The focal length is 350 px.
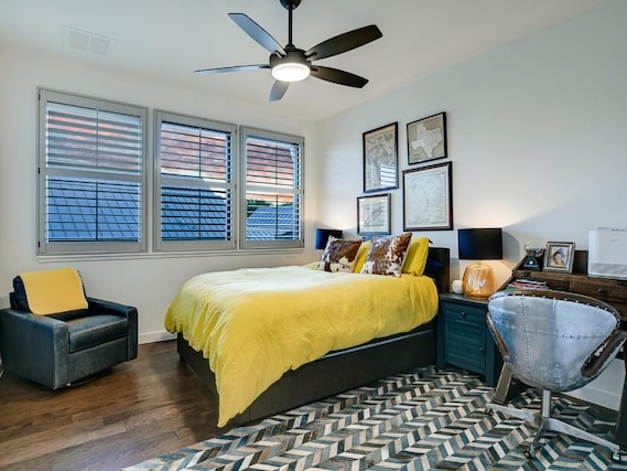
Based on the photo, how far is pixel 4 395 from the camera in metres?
2.48

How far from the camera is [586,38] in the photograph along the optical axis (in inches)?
106

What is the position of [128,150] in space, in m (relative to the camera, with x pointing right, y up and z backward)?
(-2.00, 0.91, -3.74)

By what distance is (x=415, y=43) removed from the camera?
314 centimetres

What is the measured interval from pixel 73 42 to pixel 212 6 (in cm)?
144

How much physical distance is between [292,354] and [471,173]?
2.44 meters

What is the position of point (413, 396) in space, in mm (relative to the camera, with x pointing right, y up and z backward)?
(730, -1178, -2625)

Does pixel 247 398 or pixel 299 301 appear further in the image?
pixel 299 301

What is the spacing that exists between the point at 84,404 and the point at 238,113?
138 inches

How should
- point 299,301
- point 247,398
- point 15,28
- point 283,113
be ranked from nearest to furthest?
point 247,398 < point 299,301 < point 15,28 < point 283,113

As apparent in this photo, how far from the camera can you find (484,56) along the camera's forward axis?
10.9 ft

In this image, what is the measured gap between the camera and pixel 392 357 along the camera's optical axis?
288 centimetres

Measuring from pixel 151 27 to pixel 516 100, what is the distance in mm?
3097

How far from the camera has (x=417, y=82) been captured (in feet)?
12.8

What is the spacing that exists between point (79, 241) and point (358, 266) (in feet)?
9.29

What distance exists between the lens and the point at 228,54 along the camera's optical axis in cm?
326

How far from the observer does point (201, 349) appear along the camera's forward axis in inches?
95.4

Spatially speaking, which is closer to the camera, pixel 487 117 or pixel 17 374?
pixel 17 374

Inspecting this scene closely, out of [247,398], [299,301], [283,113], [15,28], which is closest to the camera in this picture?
[247,398]

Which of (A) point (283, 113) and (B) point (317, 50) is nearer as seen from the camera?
(B) point (317, 50)

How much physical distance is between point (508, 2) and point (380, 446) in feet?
10.1

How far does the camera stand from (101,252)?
3.58m

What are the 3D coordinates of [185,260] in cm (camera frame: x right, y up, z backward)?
(-151, -30, -410)
